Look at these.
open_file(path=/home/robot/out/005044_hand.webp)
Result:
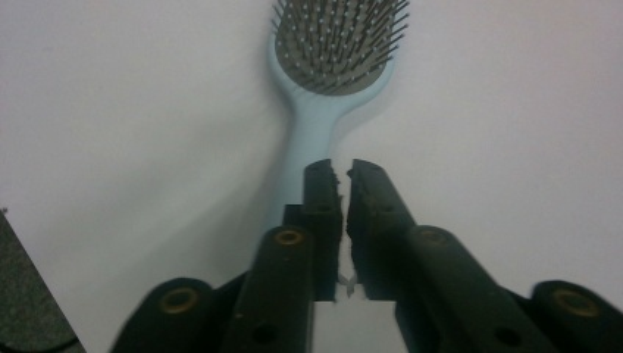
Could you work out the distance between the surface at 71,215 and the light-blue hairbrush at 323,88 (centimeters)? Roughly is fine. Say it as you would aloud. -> fifteen centimetres
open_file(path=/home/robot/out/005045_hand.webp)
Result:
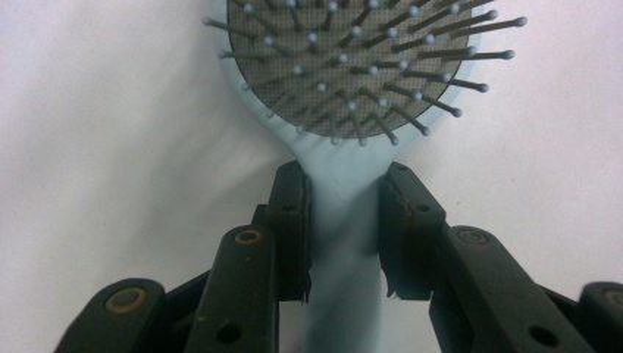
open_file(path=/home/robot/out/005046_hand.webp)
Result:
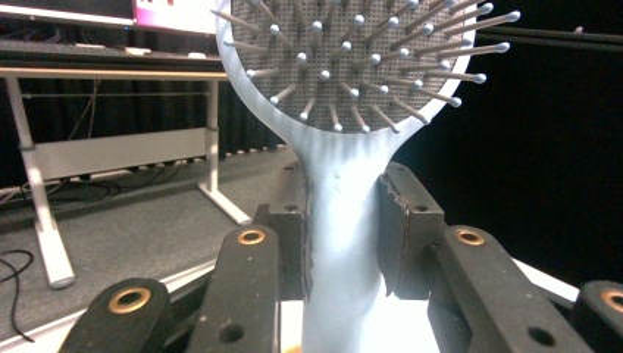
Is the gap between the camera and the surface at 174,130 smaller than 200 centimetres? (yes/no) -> yes
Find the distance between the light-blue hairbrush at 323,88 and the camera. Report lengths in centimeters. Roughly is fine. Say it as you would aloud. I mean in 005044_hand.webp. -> seventeen centimetres
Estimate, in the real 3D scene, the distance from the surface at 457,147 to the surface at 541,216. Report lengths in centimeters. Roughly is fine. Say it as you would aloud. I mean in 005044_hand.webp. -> six centimetres
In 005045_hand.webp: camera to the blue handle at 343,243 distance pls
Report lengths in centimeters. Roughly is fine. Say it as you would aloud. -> nine centimetres
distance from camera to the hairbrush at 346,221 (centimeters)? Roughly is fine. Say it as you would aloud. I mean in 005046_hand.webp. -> nine centimetres
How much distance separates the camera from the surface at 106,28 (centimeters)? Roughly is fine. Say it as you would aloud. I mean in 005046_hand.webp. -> one hundred twenty-two centimetres
